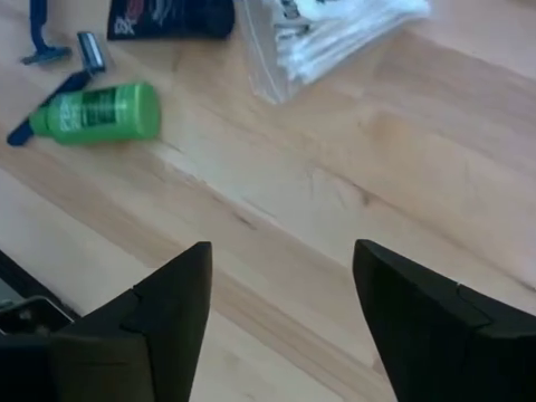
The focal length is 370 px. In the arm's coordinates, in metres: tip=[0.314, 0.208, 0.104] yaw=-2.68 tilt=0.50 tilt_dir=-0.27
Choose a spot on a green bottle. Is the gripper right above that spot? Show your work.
Green bottle: pixel (113, 113)
Going straight down, the gripper lands at: (347, 224)
Error right in the image ~ -0.143 m
Error up in the image ~ 0.069 m
Image right, in the arm's axes = (cos(yaw), sin(yaw)) = (cos(-2.68), sin(-2.68)) = (-0.895, -0.445)
Image up, in the arm's axes = (-sin(yaw), cos(yaw)) = (0.445, -0.895)
Move = error right * image right + error up * image up = -0.143 * (-0.895, -0.445) + 0.069 * (0.445, -0.895) = (0.159, 0.002) m
Goal = tip + move = (0.314, 0.208) + (0.159, 0.002) = (0.473, 0.210) m
Length of the move = sqrt(0.159**2 + 0.002**2) = 0.159 m
Lined up (within 0.02 m)? 0.159 >= 0.02, so no
